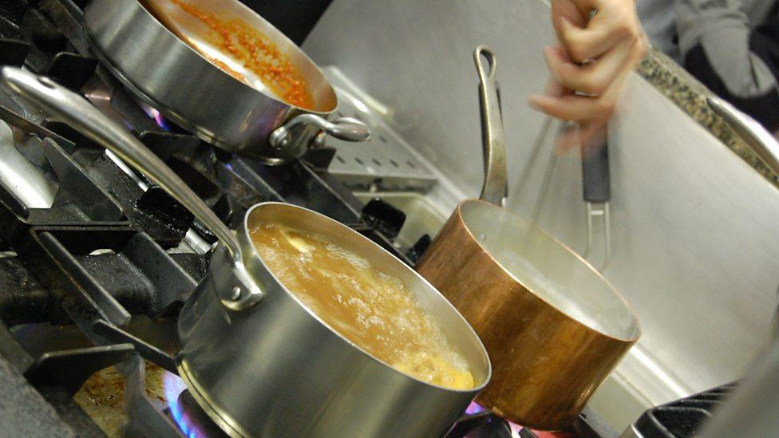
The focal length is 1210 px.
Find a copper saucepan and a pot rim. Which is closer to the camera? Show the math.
Copper saucepan: at (525, 296), depth ≈ 91.1 cm
Pot rim: at (332, 330), depth ≈ 72.6 cm
Depths: 72.6 < 91.1
Closer to the camera: pot rim
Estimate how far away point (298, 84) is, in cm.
123.9
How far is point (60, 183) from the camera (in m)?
0.916
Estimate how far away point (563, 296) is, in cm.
108.8
